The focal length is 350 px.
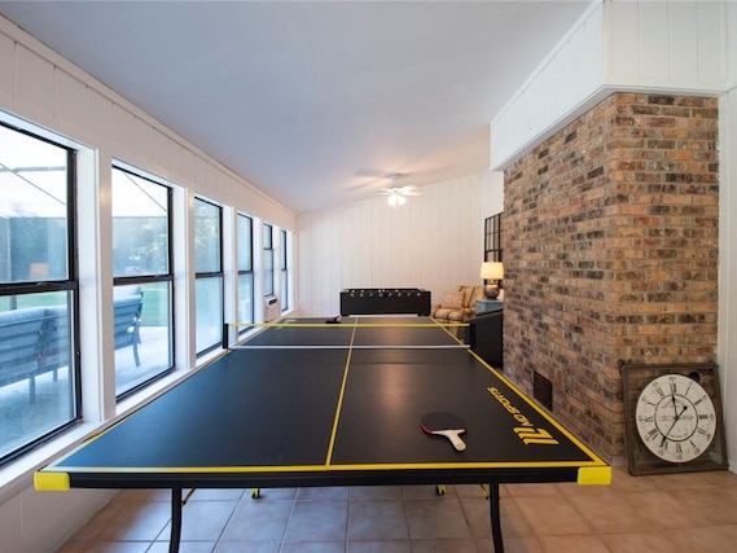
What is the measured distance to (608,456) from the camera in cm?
223

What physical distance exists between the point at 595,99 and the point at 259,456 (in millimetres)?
2682

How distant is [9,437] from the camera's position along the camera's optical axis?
67.3 inches

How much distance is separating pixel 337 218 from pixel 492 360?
16.5ft

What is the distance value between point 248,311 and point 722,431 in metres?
5.08

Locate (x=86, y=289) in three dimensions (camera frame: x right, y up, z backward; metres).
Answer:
(-1.61, -0.07, -2.02)

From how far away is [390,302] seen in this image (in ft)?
23.1

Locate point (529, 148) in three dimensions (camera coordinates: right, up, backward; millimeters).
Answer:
(1437, 1145, -3096)

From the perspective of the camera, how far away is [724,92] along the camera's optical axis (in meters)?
2.15

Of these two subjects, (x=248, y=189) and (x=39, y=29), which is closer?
(x=39, y=29)

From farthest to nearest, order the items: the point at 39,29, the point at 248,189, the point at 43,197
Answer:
1. the point at 248,189
2. the point at 43,197
3. the point at 39,29

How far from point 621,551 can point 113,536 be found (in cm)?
248

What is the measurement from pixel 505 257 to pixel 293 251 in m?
5.33

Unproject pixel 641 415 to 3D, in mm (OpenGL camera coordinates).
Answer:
(1704, -863, -2148)

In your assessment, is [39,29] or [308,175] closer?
[39,29]

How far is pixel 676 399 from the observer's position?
217 cm

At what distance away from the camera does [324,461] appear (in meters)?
1.03

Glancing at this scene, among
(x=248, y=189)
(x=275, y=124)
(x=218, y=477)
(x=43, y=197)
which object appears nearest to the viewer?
(x=218, y=477)

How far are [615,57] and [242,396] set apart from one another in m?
2.79

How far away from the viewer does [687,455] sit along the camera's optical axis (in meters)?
2.16

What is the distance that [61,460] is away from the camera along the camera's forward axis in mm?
1024

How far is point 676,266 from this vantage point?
2200 millimetres

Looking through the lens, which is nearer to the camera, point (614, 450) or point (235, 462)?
point (235, 462)
